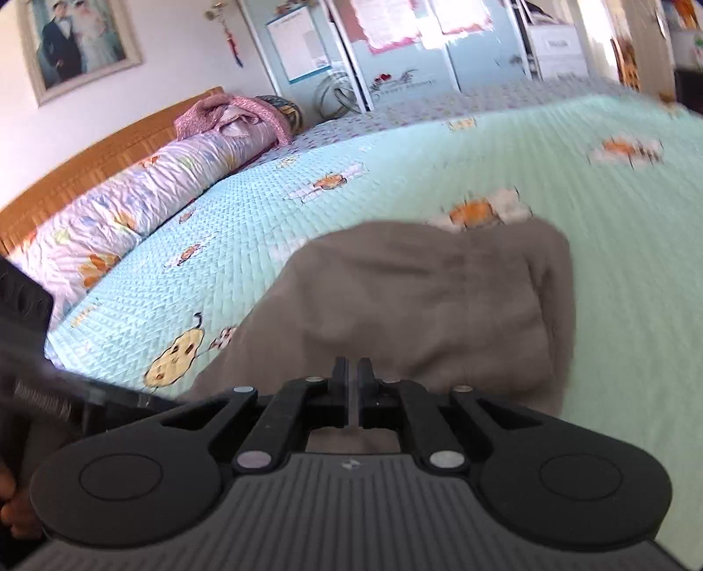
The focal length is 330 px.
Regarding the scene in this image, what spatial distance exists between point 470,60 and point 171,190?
2.105m

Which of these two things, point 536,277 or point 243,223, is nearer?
point 536,277

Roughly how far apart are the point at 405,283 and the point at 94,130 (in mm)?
1882

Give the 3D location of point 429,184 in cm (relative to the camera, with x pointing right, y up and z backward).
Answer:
(11.5, 15.7, -47.7)

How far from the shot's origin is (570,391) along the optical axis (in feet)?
0.515

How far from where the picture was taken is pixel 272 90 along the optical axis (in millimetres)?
2384

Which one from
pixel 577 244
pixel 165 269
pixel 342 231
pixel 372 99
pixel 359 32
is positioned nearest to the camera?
pixel 577 244

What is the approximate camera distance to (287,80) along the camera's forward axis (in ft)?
7.826

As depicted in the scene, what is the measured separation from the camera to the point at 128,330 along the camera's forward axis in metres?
0.448

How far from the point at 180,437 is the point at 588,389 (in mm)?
202

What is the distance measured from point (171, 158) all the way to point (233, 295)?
3.359ft

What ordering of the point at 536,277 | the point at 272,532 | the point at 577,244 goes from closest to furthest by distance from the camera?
1. the point at 272,532
2. the point at 536,277
3. the point at 577,244

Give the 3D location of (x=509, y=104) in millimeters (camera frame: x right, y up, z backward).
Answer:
(489, 576, -833)

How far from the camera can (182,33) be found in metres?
1.543

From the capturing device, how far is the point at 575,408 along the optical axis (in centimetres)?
14.7

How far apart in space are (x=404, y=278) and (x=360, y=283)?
3.9cm

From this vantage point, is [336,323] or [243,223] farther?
[243,223]

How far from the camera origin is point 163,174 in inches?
40.85

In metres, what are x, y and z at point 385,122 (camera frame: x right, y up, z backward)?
(0.113, 0.603, -1.096)

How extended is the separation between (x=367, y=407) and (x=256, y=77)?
2.862 metres

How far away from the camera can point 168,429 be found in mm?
59

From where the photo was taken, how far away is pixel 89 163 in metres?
1.104

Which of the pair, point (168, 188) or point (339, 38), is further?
point (339, 38)
